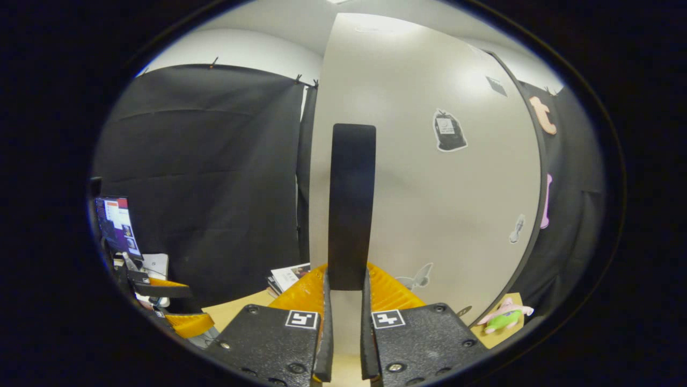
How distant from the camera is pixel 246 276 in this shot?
74.2 centimetres

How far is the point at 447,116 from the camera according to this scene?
5.18 inches

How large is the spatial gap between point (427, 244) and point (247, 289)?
1.031 metres

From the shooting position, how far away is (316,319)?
6.1 centimetres

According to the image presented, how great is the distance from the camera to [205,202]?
1.915ft

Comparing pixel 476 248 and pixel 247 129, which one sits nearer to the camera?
pixel 476 248

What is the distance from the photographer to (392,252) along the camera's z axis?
5.73 inches

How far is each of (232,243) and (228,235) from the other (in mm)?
48

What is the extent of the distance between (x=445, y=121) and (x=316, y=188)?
0.476ft

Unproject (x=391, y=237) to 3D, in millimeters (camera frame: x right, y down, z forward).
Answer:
(42, 40, 145)

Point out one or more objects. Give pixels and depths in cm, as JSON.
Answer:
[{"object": "door handle", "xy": [351, 204], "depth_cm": 11.1}]

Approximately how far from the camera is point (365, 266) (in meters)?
0.116

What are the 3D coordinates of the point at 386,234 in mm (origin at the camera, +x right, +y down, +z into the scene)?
(37, 37, 146)

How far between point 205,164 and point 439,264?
0.841m

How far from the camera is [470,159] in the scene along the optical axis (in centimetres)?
12.9

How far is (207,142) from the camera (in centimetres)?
53.1

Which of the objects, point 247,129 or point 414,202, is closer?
point 414,202

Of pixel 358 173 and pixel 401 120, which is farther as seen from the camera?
pixel 401 120
